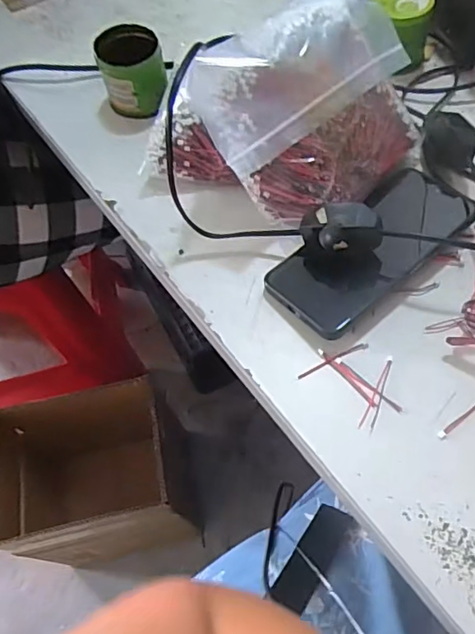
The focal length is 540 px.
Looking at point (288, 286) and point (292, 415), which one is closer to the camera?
point (292, 415)

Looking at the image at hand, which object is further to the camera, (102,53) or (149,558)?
(149,558)

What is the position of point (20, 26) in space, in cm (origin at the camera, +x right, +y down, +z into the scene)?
(-21.3, -28.6, 59.9)

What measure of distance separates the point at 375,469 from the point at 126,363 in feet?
2.929

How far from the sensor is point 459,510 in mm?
321

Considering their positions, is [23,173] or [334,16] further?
[23,173]

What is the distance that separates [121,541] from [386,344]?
0.820 meters

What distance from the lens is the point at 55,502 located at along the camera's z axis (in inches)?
42.43

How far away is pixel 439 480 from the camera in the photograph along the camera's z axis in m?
0.332

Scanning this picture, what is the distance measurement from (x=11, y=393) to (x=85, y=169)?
29.46 inches

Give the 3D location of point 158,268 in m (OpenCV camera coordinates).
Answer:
(-0.061, -0.036, 0.443)

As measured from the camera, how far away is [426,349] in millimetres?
380

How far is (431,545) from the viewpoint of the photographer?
0.312 meters

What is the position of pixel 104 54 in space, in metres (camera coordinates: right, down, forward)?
(-0.109, -0.219, 0.496)

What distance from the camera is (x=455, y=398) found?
359 millimetres

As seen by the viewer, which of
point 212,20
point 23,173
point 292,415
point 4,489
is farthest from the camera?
point 4,489

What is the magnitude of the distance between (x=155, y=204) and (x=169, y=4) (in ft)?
0.857

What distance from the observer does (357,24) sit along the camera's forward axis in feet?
1.393

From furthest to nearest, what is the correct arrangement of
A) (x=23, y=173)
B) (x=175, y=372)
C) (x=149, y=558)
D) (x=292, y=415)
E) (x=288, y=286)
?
1. (x=175, y=372)
2. (x=149, y=558)
3. (x=23, y=173)
4. (x=288, y=286)
5. (x=292, y=415)

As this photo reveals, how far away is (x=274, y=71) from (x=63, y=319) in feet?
2.243

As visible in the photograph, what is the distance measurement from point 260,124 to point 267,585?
0.354 meters

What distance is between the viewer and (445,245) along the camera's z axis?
399mm

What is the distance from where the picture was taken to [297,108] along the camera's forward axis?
409 millimetres
